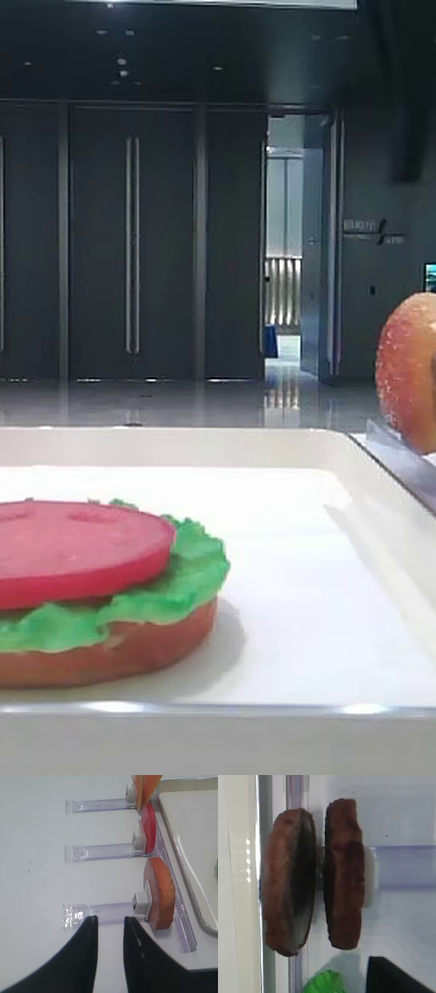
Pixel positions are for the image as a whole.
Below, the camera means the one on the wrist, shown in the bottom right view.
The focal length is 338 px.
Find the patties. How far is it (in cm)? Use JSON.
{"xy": [344, 871], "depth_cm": 16.7}
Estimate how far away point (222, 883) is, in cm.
26.8
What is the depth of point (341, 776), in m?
0.249
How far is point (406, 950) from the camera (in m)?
0.272
